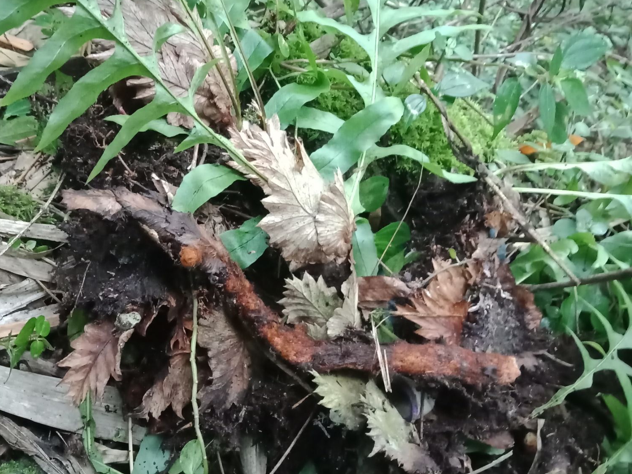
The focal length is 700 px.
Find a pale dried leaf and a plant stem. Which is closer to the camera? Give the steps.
Pale dried leaf: pixel (144, 32), depth ≈ 61.3 cm
Plant stem: pixel (197, 381), depth ≈ 53.5 cm
Comparison: 53.5 < 61.3
Closer: plant stem
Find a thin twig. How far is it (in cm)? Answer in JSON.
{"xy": [496, 184], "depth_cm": 62.0}
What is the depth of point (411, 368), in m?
0.54
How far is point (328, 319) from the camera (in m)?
0.55
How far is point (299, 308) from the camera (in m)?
0.55
